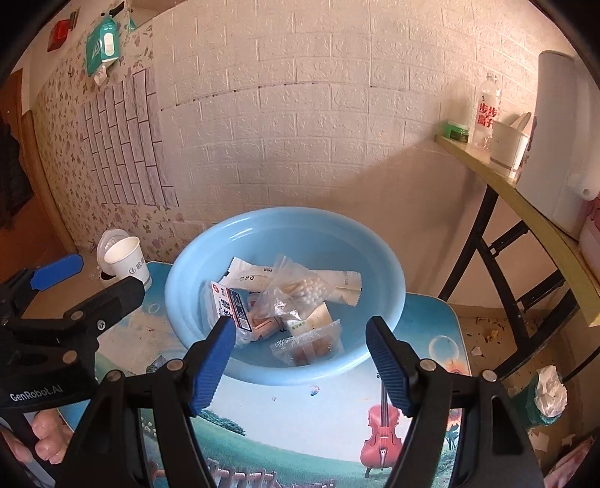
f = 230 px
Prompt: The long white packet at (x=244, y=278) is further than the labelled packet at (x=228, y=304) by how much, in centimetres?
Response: 4.9 cm.

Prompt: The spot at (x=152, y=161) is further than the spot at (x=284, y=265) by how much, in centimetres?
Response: 43.9 cm.

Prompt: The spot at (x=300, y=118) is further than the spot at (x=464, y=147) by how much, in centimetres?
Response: 17.2 cm.

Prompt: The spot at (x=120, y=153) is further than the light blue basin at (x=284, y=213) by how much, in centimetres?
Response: 36.7 cm.

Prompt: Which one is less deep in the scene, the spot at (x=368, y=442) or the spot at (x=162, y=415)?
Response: The spot at (x=162, y=415).

